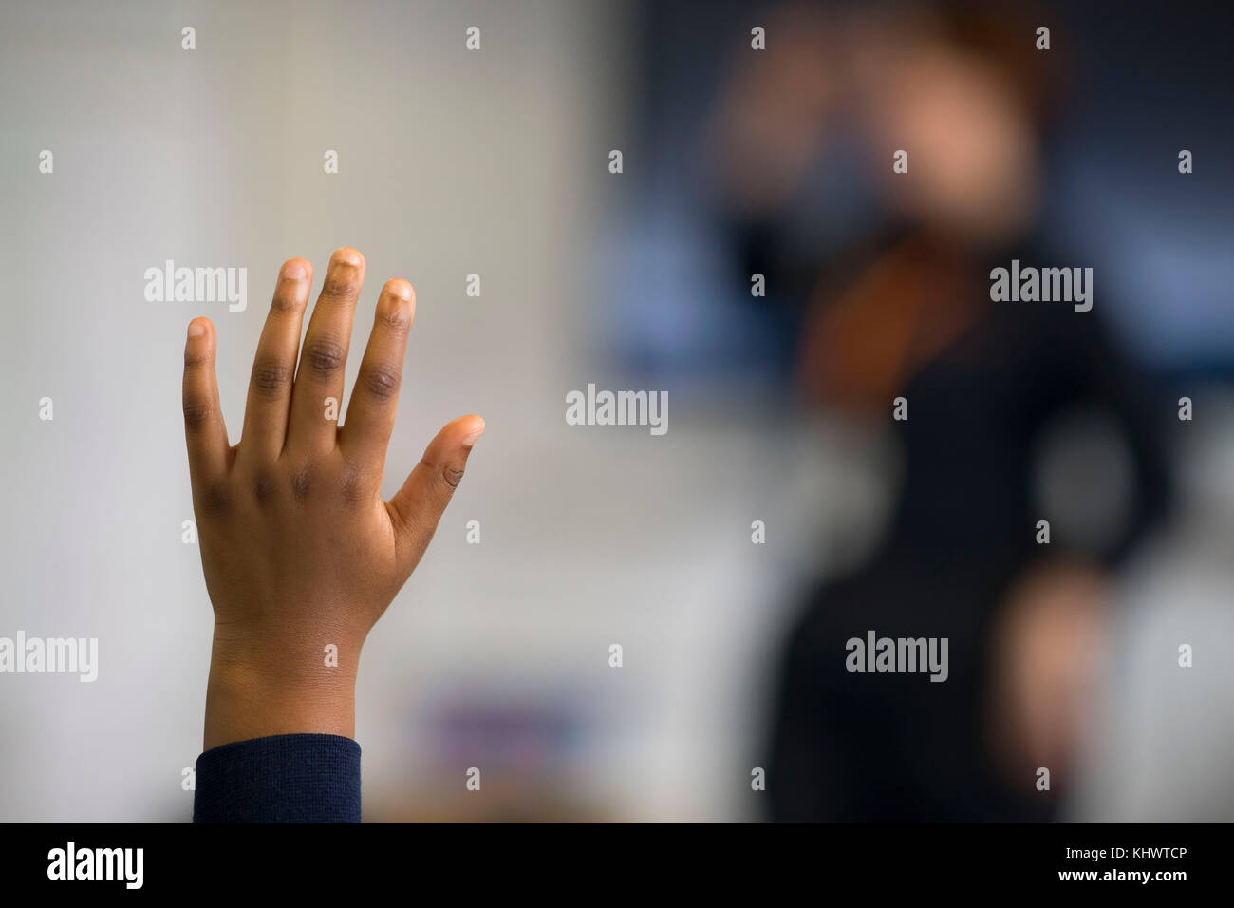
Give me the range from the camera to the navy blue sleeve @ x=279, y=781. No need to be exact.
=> ~38 cm
